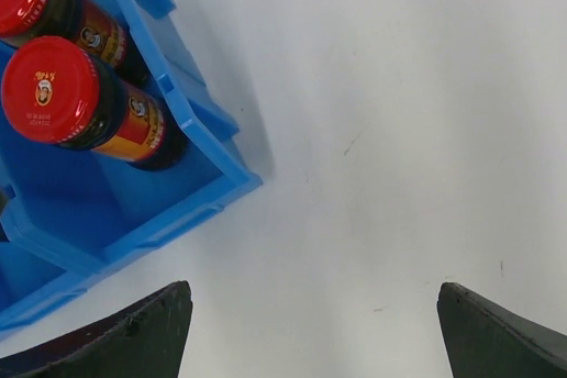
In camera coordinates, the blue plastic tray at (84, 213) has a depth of 35 centimeters.
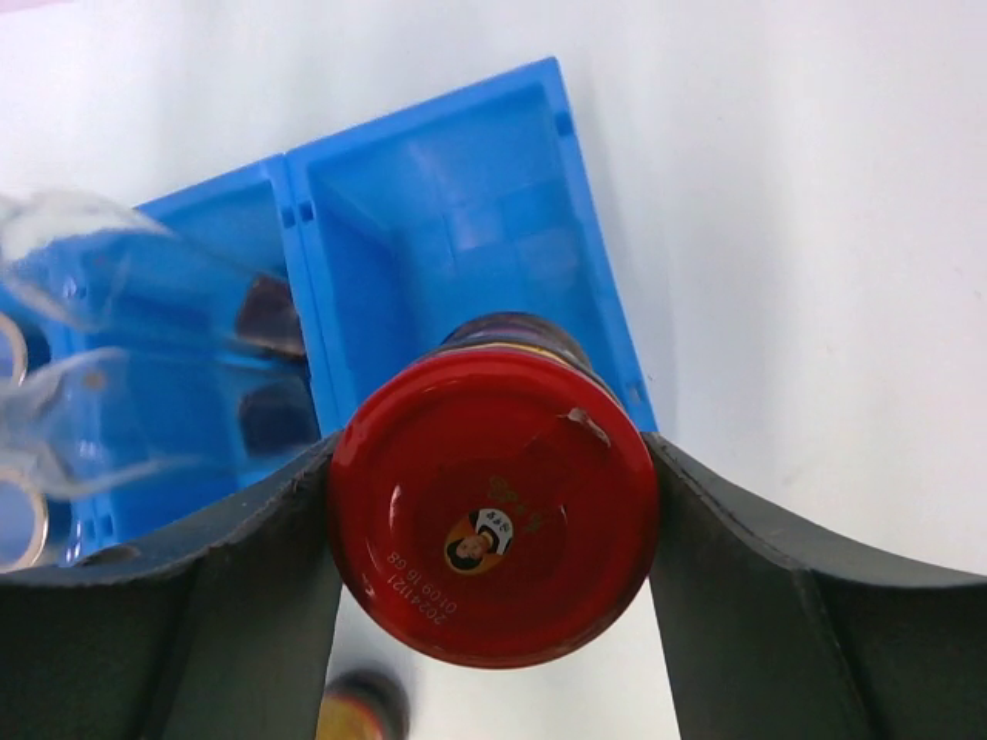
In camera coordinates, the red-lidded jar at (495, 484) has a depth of 11 centimeters.
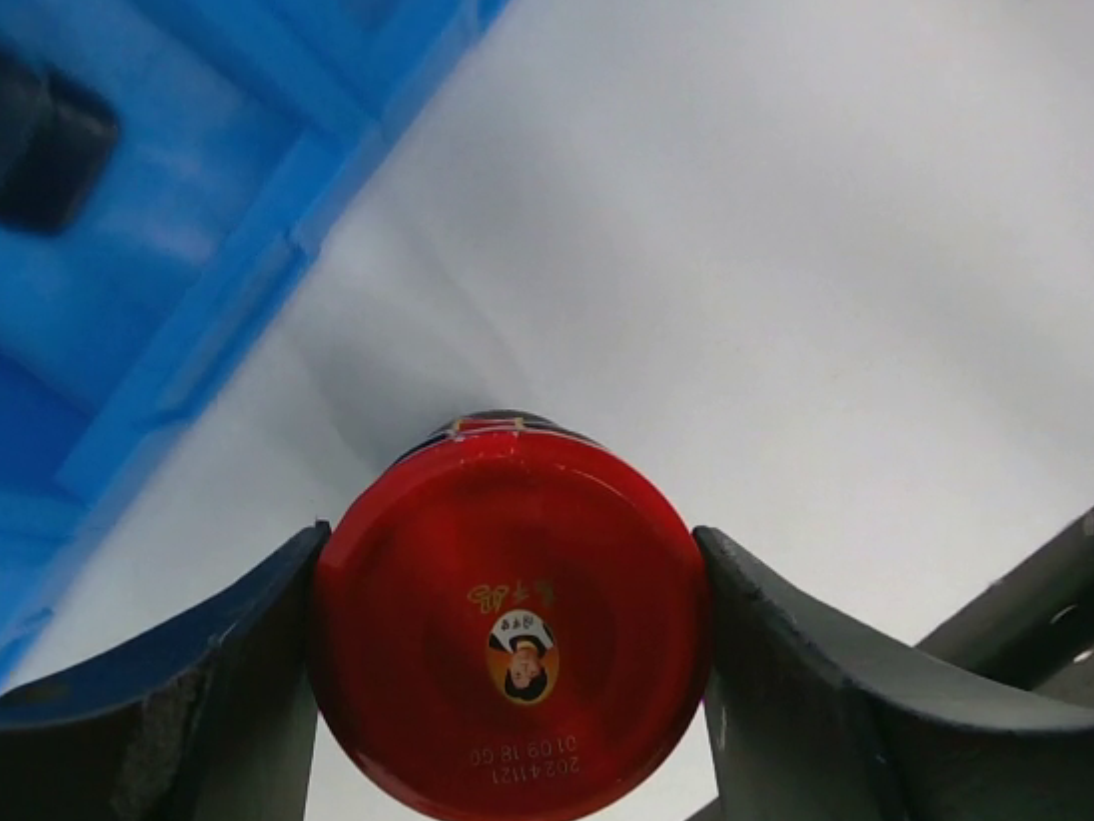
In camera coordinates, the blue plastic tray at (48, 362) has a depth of 27 centimeters.
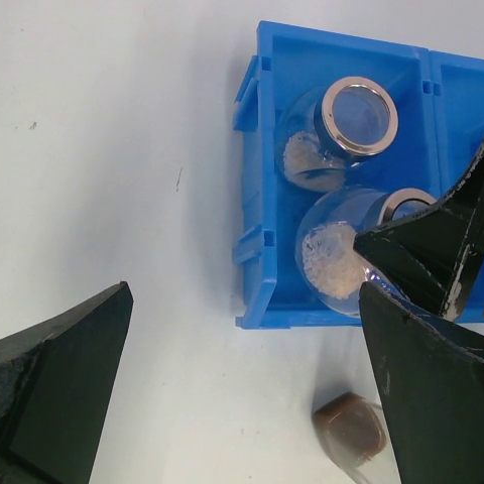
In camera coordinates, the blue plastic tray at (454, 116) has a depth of 43 centimeters.
